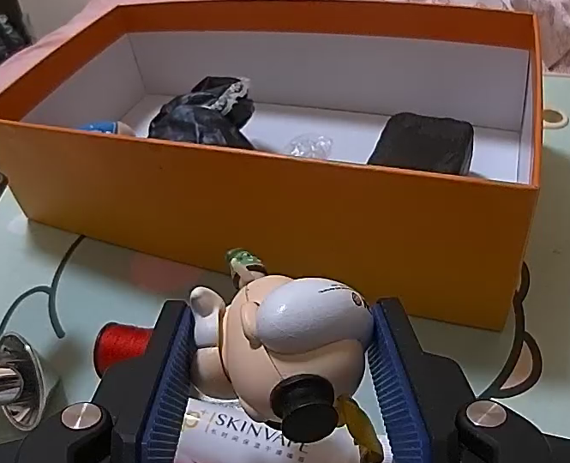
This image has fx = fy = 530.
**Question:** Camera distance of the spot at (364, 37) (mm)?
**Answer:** Maybe 247 millimetres.

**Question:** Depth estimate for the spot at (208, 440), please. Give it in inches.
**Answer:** About 5.7 inches.

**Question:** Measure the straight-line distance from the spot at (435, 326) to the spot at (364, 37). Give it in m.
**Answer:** Estimated: 0.146 metres.

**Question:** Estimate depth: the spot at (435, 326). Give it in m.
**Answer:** Its depth is about 0.182 metres.

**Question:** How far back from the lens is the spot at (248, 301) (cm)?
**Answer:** Around 10.8 centimetres.

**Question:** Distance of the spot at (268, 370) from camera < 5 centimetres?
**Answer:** Nope.

